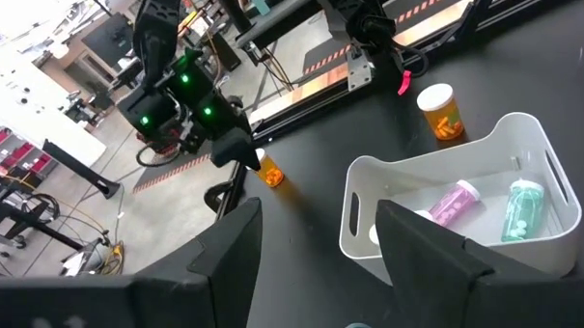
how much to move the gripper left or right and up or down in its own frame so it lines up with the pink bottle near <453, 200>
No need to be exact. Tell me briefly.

Move 0.17 m right and 0.11 m down.

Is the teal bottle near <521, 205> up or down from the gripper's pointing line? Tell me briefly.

Move the gripper down.

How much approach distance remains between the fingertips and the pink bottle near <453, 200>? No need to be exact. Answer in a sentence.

To be level with the pink bottle near <453, 200>, the gripper must still advance 0.21 m.

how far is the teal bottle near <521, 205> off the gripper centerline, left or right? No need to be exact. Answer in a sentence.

With respect to the gripper tips, the lateral displacement of the teal bottle near <521, 205> is 0.21 m right.

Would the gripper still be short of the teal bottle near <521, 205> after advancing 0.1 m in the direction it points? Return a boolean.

true

